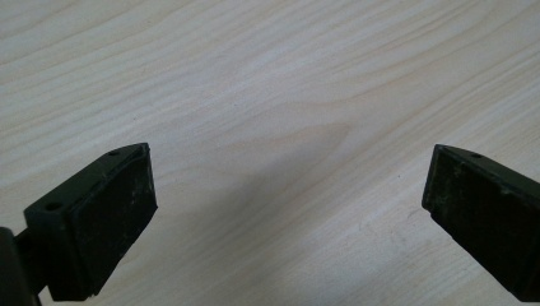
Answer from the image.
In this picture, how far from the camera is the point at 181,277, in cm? 13.6 centimetres or so.
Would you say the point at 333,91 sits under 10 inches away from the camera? yes
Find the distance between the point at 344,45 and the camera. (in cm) 16.5 centimetres or so.
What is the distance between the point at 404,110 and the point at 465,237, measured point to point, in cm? Just about 10.0 centimetres.
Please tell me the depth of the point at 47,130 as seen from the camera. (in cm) I'd say 14.2 centimetres.
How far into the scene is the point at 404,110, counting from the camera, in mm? I'd say 162 millimetres.
